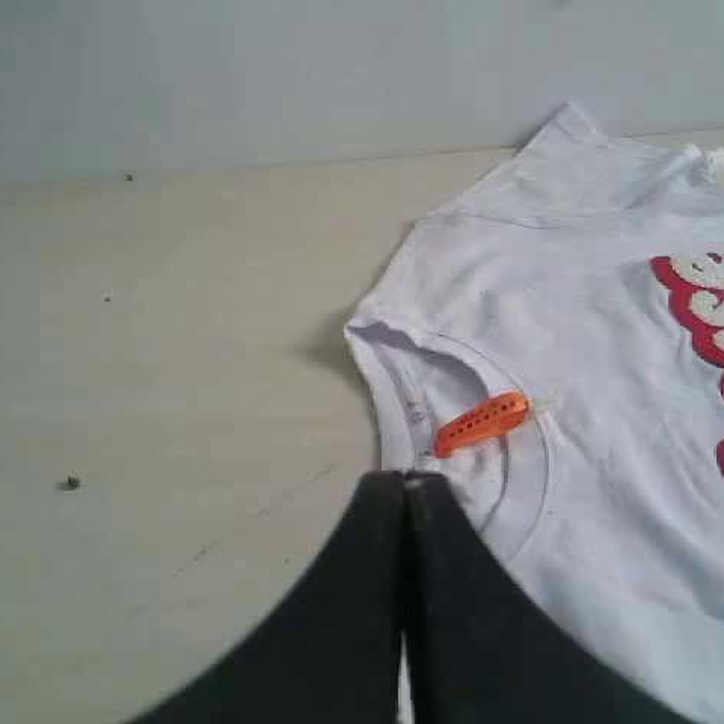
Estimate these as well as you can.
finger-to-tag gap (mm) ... 242
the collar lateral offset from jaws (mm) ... 58 right
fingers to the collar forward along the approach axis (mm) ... 202
